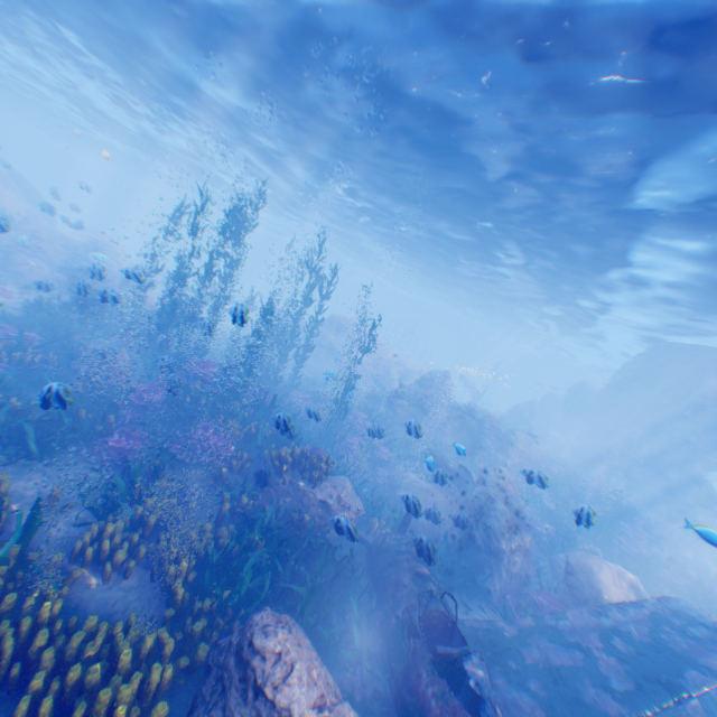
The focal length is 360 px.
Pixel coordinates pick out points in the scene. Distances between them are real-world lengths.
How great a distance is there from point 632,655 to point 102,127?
4783 centimetres

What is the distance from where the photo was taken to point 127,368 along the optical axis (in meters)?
12.4

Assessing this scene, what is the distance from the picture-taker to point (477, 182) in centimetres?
1488

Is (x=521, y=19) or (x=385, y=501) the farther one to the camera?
(x=385, y=501)

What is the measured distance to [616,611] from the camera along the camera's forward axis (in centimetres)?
802

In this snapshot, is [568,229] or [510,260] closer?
[568,229]

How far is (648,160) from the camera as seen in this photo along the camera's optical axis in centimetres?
992

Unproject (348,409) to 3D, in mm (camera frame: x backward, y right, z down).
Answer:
(-18500, -491, 2630)

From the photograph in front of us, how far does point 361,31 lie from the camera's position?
9633 millimetres

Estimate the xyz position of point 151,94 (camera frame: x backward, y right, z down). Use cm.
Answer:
(-2030, -1170, -1494)

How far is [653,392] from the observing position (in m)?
26.8

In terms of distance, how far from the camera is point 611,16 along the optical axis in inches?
267

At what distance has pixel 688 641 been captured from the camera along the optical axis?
7262 mm

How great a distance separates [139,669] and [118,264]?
96.7 ft

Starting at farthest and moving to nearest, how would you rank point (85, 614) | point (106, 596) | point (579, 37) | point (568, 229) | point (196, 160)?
point (196, 160) → point (568, 229) → point (579, 37) → point (106, 596) → point (85, 614)

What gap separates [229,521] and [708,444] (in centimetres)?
3062

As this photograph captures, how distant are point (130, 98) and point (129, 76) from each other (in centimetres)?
395

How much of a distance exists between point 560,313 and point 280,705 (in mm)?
33378

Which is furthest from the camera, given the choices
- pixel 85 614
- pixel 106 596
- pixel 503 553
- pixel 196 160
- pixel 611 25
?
pixel 196 160

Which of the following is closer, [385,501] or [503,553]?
[503,553]

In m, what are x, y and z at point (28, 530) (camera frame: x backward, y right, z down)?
(-5.45, -5.02, 2.62)

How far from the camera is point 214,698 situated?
15.4 feet

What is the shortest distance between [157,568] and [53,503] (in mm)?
2419
